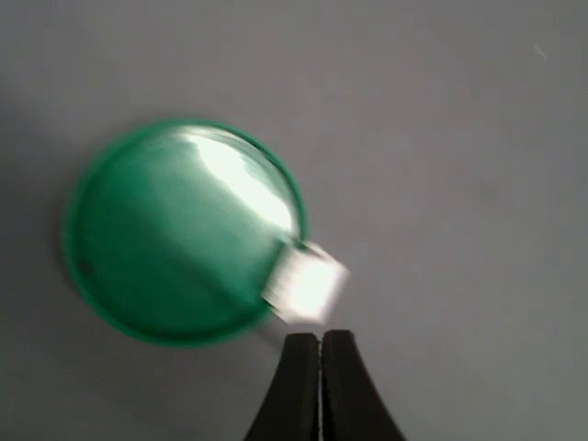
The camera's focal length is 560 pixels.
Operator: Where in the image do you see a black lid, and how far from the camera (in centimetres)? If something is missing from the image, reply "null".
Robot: null
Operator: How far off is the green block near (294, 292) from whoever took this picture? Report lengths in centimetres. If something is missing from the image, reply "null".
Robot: null
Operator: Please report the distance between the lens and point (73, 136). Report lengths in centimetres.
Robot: 20.2 cm
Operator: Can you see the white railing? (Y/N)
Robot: N
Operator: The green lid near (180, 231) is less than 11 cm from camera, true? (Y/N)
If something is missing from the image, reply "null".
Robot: N
